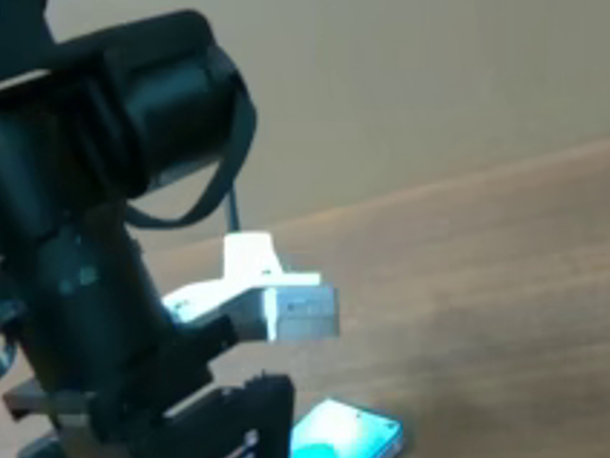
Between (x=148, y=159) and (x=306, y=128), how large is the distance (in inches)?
13.36

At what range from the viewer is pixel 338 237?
67.5cm

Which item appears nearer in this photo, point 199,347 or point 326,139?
point 199,347

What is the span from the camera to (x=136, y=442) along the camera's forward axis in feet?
1.08

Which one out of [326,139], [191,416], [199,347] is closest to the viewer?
[191,416]

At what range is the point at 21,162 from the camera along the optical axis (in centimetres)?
34.7

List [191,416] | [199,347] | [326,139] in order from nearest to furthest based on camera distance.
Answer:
[191,416]
[199,347]
[326,139]

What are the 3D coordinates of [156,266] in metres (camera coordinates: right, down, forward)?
(-0.118, 0.031, 0.795)

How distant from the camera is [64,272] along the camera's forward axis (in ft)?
1.15

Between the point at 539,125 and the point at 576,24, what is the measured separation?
0.08 metres

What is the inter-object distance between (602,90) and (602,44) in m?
0.03

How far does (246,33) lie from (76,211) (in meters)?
0.35

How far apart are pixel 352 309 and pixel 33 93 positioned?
0.27 m

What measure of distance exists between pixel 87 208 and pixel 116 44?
6.4cm

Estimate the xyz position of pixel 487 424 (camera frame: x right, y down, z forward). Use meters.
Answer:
(0.082, 0.087, 0.411)

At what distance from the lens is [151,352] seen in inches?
14.04

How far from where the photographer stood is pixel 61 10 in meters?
0.73

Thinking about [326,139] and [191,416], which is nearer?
[191,416]

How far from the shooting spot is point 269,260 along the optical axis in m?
0.44

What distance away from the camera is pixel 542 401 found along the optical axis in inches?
15.99

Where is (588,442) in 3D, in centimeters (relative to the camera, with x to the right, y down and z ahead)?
(11.6, 8.7, 37.0)

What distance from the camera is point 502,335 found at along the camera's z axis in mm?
468

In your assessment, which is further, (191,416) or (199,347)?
(199,347)
